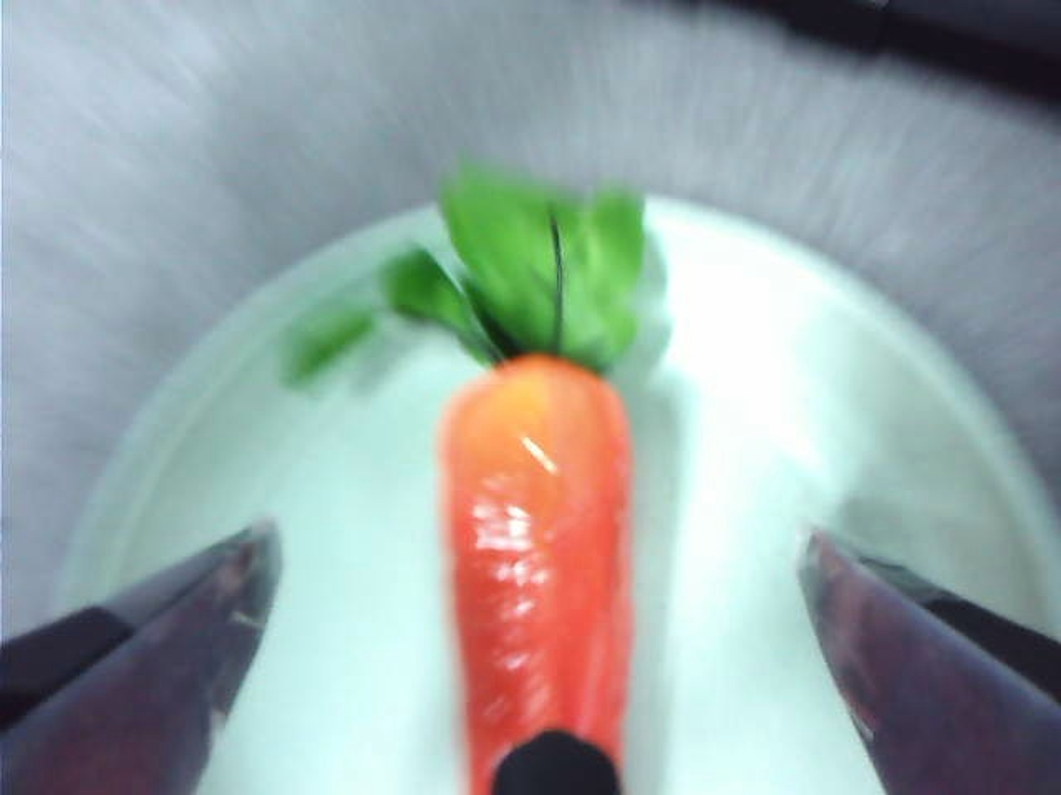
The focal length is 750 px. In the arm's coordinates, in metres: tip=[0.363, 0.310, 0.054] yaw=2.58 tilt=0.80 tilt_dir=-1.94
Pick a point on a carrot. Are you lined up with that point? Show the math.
Carrot: pixel (539, 530)
Where the gripper would land if lowered straight down: (543, 540)
Error right in the picture ≈ -0.001 m
Error up in the picture ≈ 0.002 m
Picture right, in the arm's axes = (cos(yaw), sin(yaw)) = (cos(2.58), sin(2.58)) = (-0.846, 0.533)
Picture up, in the arm's axes = (-sin(yaw), cos(yaw)) = (-0.533, -0.846)
Move = error right × picture right + error up × picture up = -0.001 × (-0.846, 0.533) + 0.002 × (-0.533, -0.846) = (0.000, -0.002) m
New position = tip + move = (0.363, 0.310) + (0.000, -0.002) = (0.363, 0.308) m
Length of the move = √(0.000² + (-0.002)²) = 0.002 m
Lined up (within 0.02 m)? 0.002 < 0.02, so yes
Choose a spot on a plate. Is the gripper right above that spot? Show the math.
Plate: pixel (796, 466)
Where the gripper would land if lowered straight down: (543, 540)
Error right in the picture ≈ 0.050 m
Error up in the picture ≈ 0.023 m
Picture right, in the arm's axes = (cos(yaw), sin(yaw)) = (cos(2.58), sin(2.58)) = (-0.846, 0.533)
Picture up, in the arm's axes = (-sin(yaw), cos(yaw)) = (-0.533, -0.846)
Move = error right × picture right + error up × picture up = 0.050 × (-0.846, 0.533) + 0.023 × (-0.533, -0.846) = (-0.055, 0.007) m
New position = tip + move = (0.363, 0.310) + (-0.055, 0.007) = (0.308, 0.317) m
Length of the move = √((-0.055)² + 0.007²) = 0.055 m
Lined up (within 0.02 m)? 0.055 ≥ 0.02, so no
